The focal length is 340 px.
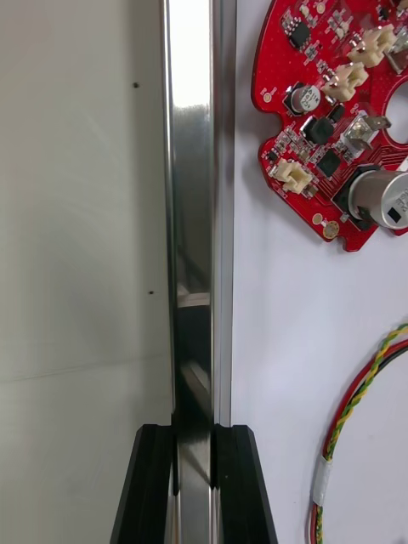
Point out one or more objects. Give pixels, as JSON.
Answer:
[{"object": "round red circuit board", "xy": [339, 119]}, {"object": "metal tray", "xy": [194, 212]}]

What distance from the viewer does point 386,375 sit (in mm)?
154

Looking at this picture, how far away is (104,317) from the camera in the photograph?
125mm

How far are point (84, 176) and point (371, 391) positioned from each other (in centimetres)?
15.4

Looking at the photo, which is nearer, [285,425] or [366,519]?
[285,425]

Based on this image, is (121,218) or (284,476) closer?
(121,218)

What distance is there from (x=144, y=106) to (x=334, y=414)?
0.152m

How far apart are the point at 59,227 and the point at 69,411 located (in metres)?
0.073

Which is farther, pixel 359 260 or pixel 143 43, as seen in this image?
pixel 359 260

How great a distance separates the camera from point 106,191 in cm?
11.4

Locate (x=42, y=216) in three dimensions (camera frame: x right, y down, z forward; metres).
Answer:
(-0.052, -0.019, 0.113)

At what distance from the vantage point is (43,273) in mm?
118

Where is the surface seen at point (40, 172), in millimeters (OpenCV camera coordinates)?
(-51, -32, 109)

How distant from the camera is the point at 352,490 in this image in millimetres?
170

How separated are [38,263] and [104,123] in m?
0.052

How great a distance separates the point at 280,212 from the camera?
0.421ft

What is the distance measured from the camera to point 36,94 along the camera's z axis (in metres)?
0.103

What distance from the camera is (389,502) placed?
0.577 ft
